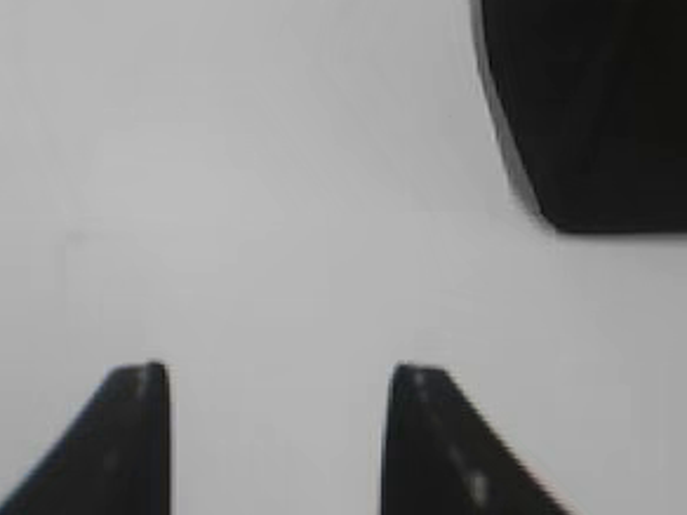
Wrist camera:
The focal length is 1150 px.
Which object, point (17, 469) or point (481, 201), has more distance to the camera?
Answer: point (481, 201)
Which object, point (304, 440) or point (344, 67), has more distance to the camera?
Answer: point (344, 67)
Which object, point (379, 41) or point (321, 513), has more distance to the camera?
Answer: point (379, 41)
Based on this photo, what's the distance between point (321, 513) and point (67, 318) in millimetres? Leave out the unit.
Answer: 109
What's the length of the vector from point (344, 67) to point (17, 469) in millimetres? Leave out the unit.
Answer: 208
